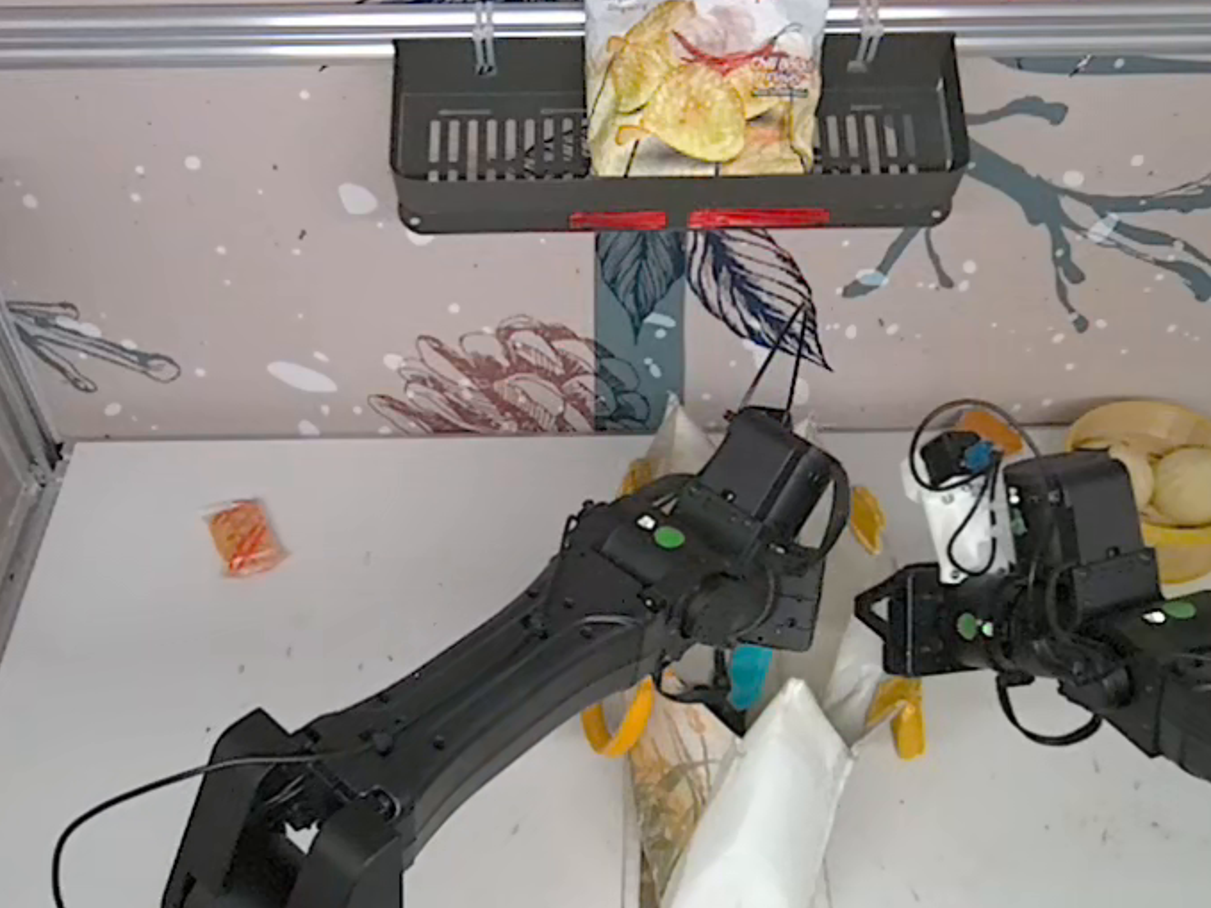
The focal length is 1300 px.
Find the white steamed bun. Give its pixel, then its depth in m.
(1186, 484), 1.113 m
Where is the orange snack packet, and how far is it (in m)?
(248, 543), 1.132 m
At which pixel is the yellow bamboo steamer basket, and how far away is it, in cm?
(1197, 480), 111.4 cm
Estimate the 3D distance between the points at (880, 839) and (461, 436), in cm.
55.8
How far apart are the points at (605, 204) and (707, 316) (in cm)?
31.4
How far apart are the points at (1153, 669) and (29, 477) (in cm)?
105.9
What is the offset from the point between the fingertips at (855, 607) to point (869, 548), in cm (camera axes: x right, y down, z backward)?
1.1, -4.0, -0.7
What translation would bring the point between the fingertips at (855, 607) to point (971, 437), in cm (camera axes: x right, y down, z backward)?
5.3, -10.8, 8.8
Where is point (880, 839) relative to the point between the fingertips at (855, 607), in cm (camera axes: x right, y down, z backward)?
3.6, 17.7, -8.5
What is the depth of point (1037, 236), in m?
1.15
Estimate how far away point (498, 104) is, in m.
0.96
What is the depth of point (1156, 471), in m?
1.13
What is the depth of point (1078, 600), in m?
0.68
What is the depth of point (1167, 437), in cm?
118.2
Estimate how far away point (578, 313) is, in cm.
119.3
